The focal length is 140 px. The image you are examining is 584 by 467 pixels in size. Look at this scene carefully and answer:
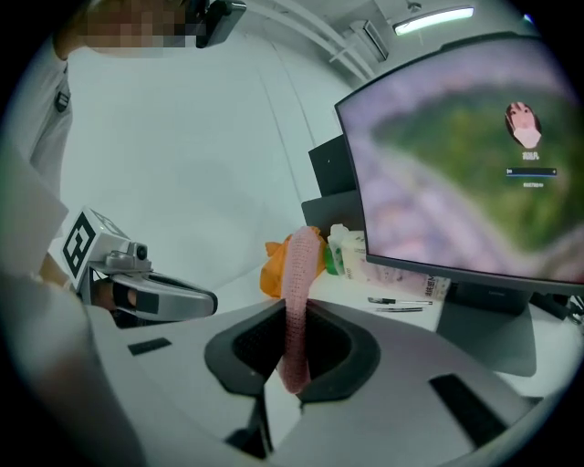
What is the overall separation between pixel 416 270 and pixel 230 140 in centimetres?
88.5

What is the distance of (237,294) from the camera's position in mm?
480

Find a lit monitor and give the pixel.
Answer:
(464, 156)

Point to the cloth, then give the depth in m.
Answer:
(296, 292), 0.093 m

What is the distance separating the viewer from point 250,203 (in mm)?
694

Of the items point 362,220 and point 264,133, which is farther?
point 264,133

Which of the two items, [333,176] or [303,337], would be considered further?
[333,176]

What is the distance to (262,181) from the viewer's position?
2.412 feet

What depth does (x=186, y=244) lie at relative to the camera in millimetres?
509

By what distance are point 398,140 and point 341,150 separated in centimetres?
35.1

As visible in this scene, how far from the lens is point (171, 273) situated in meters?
0.461

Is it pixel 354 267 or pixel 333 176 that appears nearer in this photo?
pixel 354 267

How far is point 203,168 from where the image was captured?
545 mm

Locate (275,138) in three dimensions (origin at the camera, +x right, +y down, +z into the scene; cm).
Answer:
(-12.5, -60.2, 78.1)

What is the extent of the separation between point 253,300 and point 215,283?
0.280m

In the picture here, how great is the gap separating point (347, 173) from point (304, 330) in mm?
522

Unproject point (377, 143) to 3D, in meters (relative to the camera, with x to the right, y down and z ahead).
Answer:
(0.130, -0.139, 0.176)

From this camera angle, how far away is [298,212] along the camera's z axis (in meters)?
0.890

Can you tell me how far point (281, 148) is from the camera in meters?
0.811
